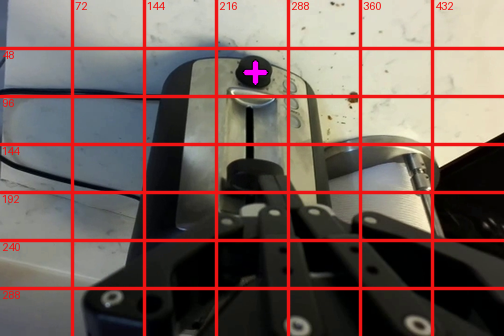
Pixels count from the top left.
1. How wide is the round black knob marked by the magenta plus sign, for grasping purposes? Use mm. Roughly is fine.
26
